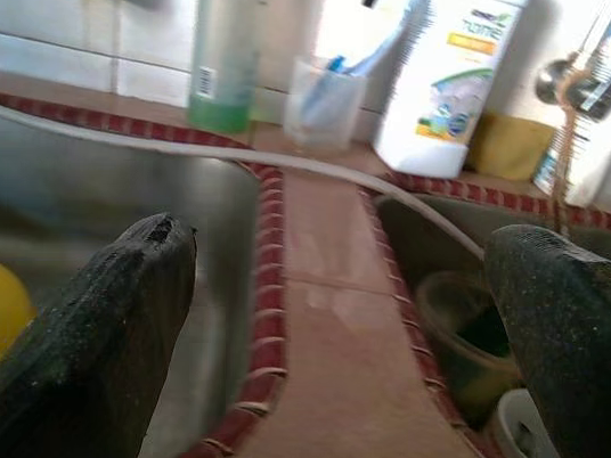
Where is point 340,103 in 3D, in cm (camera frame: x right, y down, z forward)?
(3.1, -11.5, 40.8)

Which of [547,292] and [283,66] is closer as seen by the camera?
[547,292]

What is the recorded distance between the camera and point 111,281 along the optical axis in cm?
6.7

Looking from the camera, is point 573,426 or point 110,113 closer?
point 573,426

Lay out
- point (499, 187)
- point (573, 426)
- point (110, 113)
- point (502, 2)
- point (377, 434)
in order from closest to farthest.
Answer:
1. point (573, 426)
2. point (377, 434)
3. point (502, 2)
4. point (110, 113)
5. point (499, 187)

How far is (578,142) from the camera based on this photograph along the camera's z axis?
0.449 meters

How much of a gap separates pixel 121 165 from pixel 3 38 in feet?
0.622

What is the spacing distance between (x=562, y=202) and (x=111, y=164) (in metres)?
0.444

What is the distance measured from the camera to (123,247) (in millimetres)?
75

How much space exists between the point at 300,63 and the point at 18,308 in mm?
304

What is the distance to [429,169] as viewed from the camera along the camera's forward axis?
1.438ft

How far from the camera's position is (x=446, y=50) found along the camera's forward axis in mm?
385

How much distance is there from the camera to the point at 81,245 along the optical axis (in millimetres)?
431

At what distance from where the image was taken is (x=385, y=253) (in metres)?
0.305

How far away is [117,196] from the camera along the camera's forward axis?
0.412 m

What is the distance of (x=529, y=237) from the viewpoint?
0.091 meters

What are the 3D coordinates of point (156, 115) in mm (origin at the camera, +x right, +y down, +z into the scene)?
(-146, -112, 436)

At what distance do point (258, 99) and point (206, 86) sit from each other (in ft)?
0.248

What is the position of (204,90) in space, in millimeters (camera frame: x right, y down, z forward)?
(-93, -128, 410)

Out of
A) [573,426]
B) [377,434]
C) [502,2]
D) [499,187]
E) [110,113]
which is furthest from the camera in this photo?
[499,187]

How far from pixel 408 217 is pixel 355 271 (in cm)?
15.6

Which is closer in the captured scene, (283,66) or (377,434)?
(377,434)

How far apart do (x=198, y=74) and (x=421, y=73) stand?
202mm
